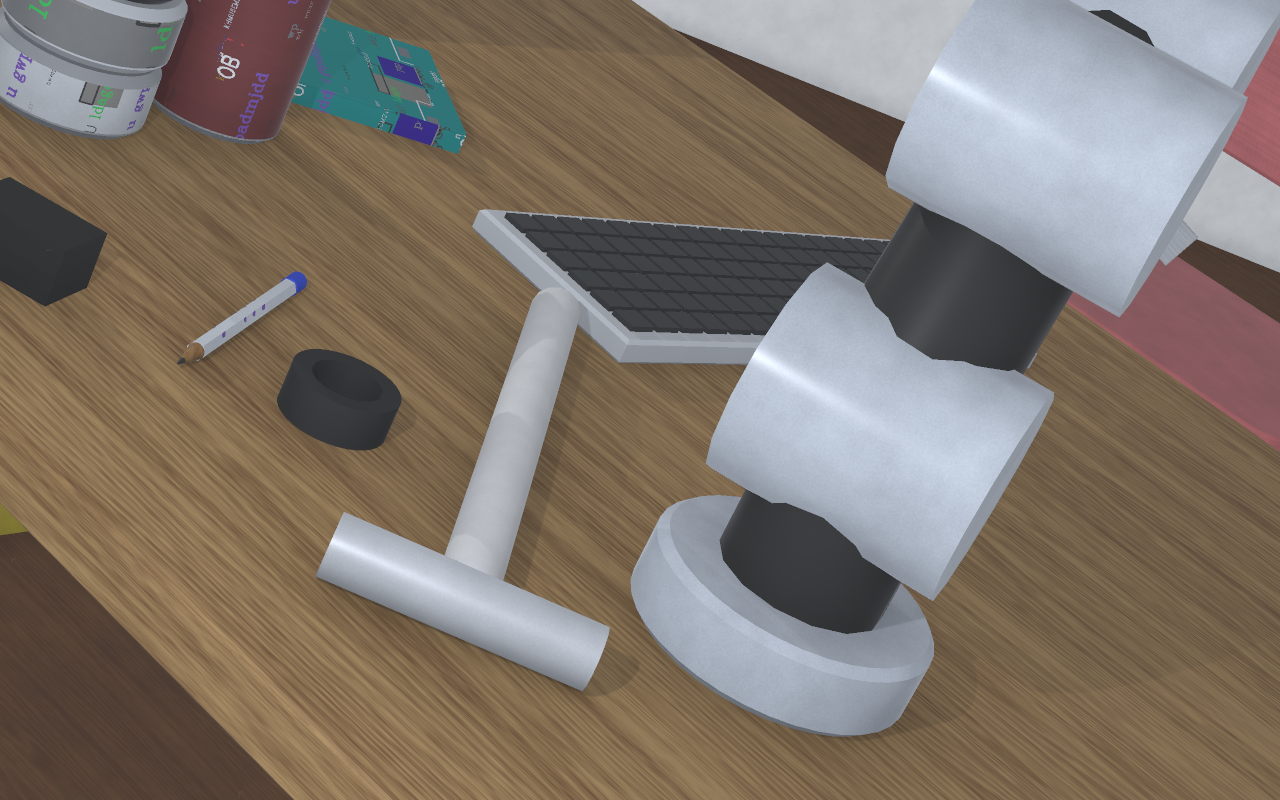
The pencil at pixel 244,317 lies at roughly 1083 millimetres from the camera.
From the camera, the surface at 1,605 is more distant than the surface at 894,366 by 1216 millimetres.
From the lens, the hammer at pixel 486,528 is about 971 millimetres away.
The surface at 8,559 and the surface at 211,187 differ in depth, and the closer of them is the surface at 211,187.
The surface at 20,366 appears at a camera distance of 979 millimetres.
